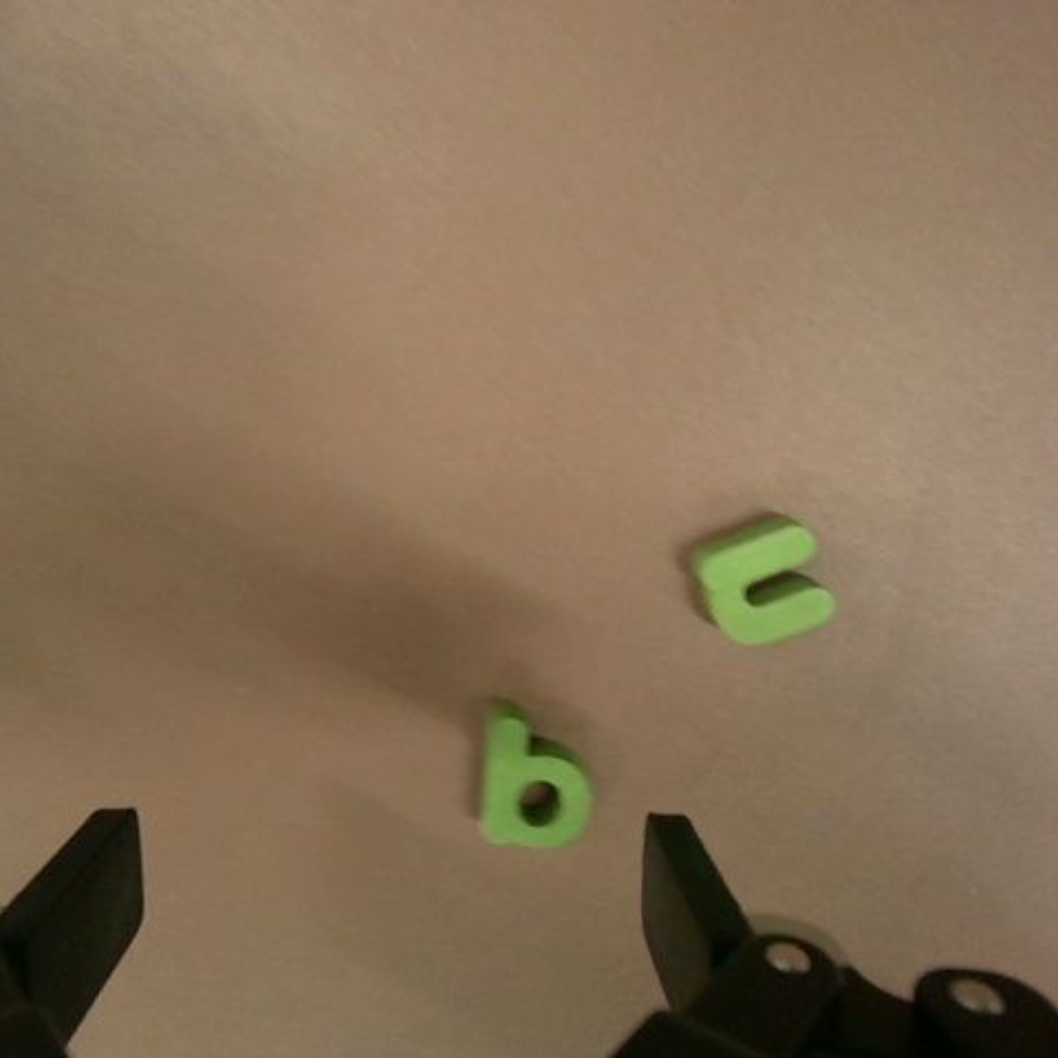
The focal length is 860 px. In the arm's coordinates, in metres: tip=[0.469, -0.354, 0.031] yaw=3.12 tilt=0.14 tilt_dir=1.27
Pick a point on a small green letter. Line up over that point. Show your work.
Small green letter: pixel (523, 761)
Where the gripper would land: (407, 767)
Gap right in the picture ~ 0.027 m
Gap up in the picture ~ 0.006 m
Picture right, in the arm's axes = (cos(yaw), sin(yaw)) = (cos(3.12), sin(3.12)) = (-1.000, 0.022)
Picture up, in the arm's axes = (-sin(yaw), cos(yaw)) = (-0.022, -1.000)
Move = gap right * picture right + gap up * picture up = 0.027 * (-1.000, 0.022) + 0.006 * (-0.022, -1.000) = (-0.027, -0.005) m
Goal = tip + move = (0.469, -0.354) + (-0.027, -0.005) = (0.442, -0.359) m
Length of the move = sqrt((-0.027)**2 + (-0.005)**2) = 0.027 m
Already lined up (within 0.02 m)? 0.027 >= 0.02, so no
